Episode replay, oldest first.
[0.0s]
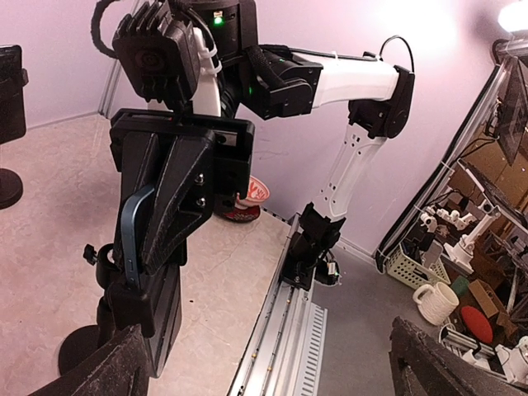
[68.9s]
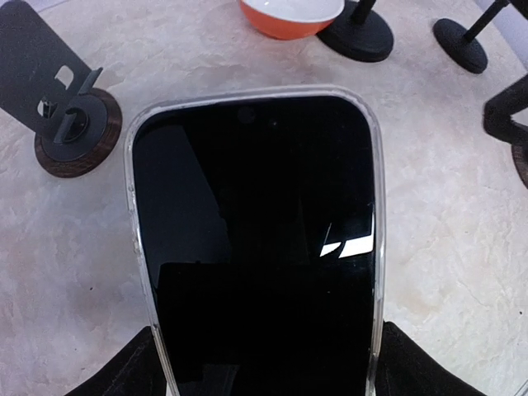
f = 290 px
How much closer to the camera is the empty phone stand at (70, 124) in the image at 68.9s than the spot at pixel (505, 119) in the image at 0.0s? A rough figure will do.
41 cm
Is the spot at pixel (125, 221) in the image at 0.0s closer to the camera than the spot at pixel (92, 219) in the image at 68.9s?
yes
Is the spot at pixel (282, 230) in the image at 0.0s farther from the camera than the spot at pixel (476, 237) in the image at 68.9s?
yes
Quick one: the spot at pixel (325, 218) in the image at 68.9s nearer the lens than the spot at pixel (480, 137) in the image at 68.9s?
yes
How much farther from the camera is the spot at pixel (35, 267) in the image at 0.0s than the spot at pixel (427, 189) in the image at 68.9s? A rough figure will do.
6 cm
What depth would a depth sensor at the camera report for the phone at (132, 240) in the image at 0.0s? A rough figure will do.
13 cm
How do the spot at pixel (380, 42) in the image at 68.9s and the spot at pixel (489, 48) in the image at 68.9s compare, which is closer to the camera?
the spot at pixel (380, 42) in the image at 68.9s
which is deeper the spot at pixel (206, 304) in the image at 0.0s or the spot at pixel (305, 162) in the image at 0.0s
the spot at pixel (305, 162) in the image at 0.0s
